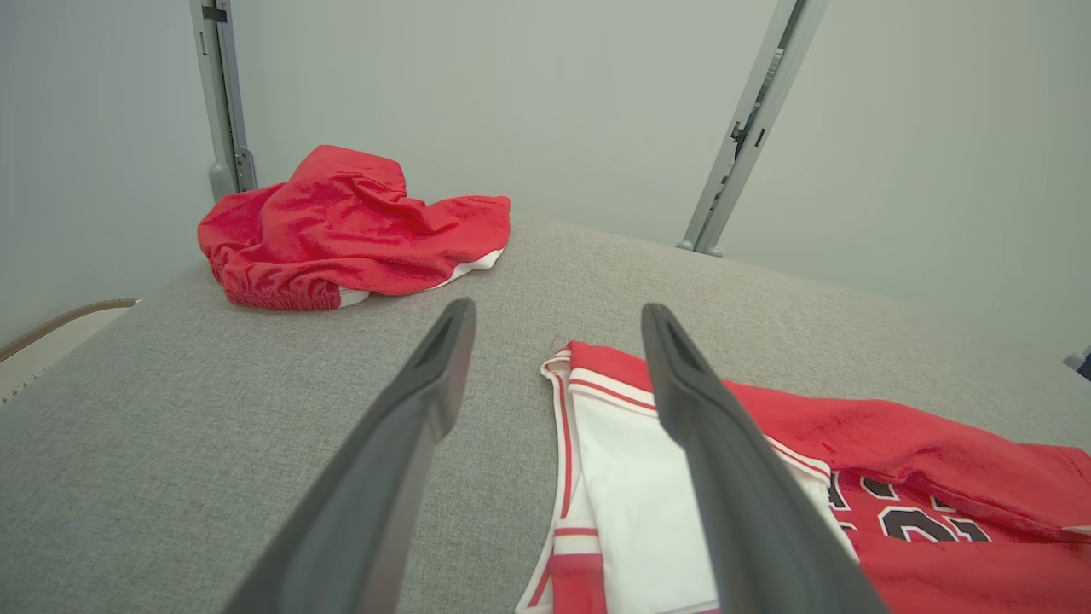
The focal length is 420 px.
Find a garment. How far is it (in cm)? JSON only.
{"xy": [320, 240], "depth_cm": 31.4}
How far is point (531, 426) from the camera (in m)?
0.256
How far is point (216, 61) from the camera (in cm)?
74.6
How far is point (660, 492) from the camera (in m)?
0.221
